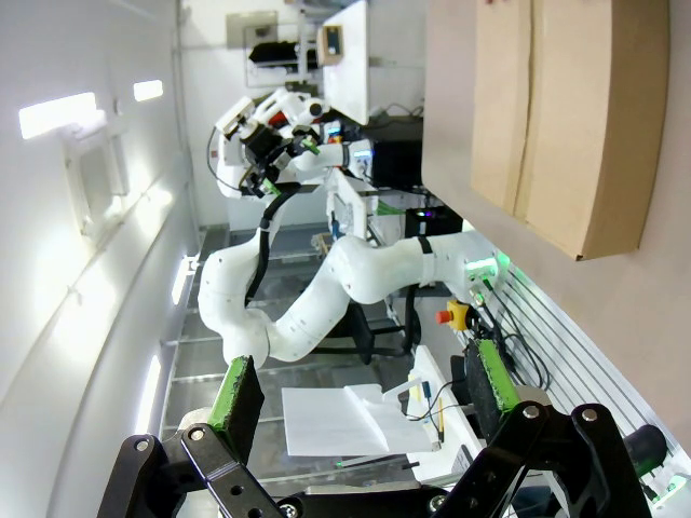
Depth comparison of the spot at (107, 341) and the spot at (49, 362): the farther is the spot at (107, 341).
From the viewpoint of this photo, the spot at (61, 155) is 2.29 m away.
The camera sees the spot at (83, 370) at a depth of 2.31 m.
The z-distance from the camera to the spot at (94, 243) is 2.83 m.
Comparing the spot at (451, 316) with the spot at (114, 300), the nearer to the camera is the spot at (451, 316).
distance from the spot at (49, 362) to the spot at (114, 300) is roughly 1.26 m
